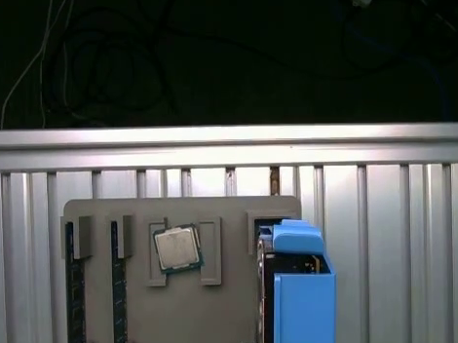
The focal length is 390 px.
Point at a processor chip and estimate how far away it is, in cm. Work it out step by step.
Position in the image: (177, 247)
Endpoints: (173, 227), (182, 270)
Size in pixels = √((182 − 173)² + (270 − 227)²) = 44 px
Physical size ≈ 3.7 cm
Distance = focal length × physical size / size in pixels = 390 × 3.7 / 44 = 32.8 cm
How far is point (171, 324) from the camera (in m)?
0.338
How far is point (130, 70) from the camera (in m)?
1.158
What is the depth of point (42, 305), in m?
0.342
